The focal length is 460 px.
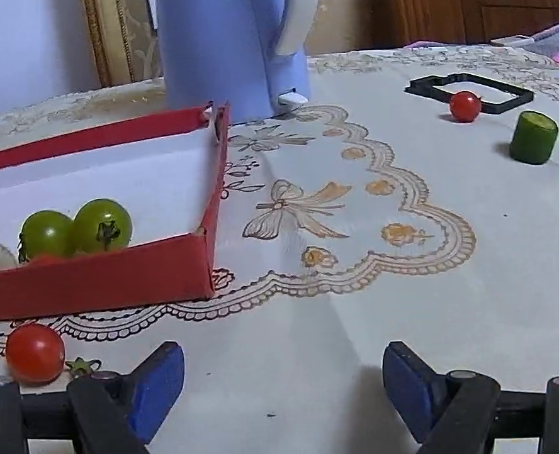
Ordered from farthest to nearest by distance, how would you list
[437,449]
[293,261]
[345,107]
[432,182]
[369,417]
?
[345,107] → [432,182] → [293,261] → [369,417] → [437,449]

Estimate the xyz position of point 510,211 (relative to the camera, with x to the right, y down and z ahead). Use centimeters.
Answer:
(13.3, -1.0, 25.0)

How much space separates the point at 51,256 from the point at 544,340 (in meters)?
0.242

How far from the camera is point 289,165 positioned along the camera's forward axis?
33.1 cm

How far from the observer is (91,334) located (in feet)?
0.659

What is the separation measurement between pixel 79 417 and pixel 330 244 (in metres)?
0.182

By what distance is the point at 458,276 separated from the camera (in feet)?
0.683

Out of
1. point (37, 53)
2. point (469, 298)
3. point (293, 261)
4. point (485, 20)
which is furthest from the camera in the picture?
point (485, 20)

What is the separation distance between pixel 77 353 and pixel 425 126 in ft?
1.035

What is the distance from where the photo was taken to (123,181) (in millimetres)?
337

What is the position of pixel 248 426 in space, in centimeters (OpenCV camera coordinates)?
(-1.1, 6.8, 15.2)

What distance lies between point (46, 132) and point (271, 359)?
459 mm

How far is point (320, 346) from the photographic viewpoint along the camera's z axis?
182 mm

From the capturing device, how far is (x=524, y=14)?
106.0 centimetres

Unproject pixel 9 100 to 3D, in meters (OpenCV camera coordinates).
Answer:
(-0.603, -0.287, 0.905)

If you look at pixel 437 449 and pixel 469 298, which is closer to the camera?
pixel 437 449

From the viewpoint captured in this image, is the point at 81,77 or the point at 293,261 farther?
the point at 81,77

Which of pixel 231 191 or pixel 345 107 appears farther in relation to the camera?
pixel 345 107

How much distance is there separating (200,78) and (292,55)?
8.7 centimetres

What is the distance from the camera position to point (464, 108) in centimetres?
37.4

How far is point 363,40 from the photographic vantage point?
1070mm

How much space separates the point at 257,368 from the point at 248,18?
31.9cm

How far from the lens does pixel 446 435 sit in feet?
0.222
